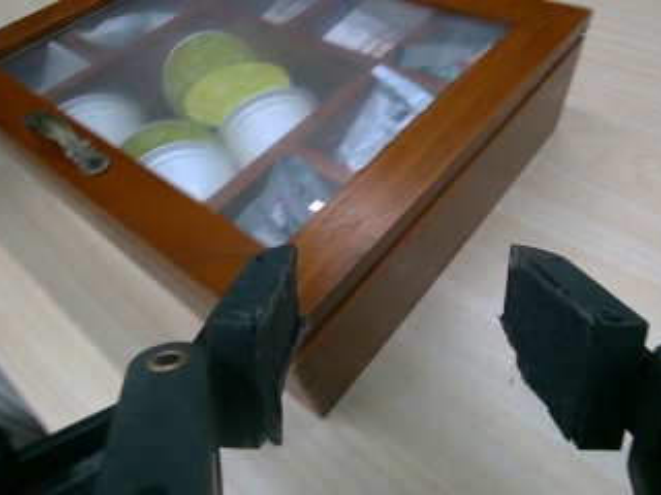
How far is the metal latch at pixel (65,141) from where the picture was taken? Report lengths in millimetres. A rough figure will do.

About 175 mm from the camera.

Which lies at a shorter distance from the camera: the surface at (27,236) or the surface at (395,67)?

It looks like the surface at (395,67) is nearer.

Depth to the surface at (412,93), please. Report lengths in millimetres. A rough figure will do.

Depth: 182 mm.

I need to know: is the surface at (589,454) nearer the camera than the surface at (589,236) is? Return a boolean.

true

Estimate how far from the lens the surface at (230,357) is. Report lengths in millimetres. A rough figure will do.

About 70 mm from the camera.

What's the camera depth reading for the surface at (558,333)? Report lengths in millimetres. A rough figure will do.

The surface at (558,333) sits about 75 mm away.

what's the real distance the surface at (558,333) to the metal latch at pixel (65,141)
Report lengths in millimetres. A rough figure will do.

Roughly 179 mm in a straight line.

